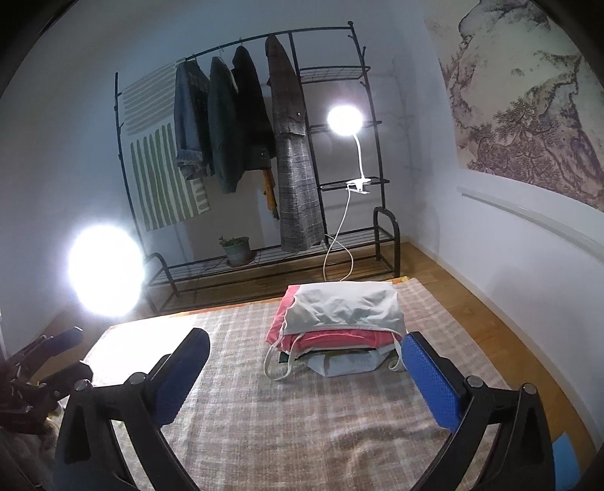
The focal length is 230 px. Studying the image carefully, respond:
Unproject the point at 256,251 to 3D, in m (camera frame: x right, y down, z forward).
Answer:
(-0.266, -0.057, 1.287)

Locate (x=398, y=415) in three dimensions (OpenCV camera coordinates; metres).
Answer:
(0.152, 0.248, 0.293)

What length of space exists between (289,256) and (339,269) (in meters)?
0.387

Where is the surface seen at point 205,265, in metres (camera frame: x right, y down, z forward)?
(-0.588, 0.023, 1.303)

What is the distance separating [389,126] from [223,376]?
1619 mm

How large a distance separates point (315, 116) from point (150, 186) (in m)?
1.068

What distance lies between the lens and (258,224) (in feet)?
5.129

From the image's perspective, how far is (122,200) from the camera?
1.036 metres

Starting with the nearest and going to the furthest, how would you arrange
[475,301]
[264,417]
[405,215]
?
1. [264,417]
2. [475,301]
3. [405,215]

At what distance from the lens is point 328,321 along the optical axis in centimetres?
43.5

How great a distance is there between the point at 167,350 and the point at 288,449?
0.434m

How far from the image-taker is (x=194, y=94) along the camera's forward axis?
2.293ft

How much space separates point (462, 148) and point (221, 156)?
105.4 cm

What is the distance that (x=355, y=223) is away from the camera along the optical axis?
1612 millimetres

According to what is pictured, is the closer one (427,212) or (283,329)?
(283,329)

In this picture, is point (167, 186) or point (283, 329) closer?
point (283, 329)

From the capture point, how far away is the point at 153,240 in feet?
4.984

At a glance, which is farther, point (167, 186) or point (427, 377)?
point (167, 186)

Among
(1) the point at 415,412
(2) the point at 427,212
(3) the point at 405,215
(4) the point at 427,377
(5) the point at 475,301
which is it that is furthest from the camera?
(3) the point at 405,215

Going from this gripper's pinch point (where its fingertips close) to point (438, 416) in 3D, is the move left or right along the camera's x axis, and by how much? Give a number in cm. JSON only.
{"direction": "right", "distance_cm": 5.0}

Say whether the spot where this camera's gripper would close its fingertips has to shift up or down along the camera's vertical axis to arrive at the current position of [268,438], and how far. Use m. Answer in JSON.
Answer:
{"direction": "down", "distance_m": 0.248}

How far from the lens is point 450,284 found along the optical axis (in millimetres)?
1082

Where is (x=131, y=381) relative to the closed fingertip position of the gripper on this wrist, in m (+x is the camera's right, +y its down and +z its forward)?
(-0.066, 0.009, -0.068)

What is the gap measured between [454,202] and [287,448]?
49.21 inches

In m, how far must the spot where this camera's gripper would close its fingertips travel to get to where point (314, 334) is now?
0.310

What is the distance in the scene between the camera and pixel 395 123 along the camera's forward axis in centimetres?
128.1

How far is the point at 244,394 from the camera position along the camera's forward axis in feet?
1.253
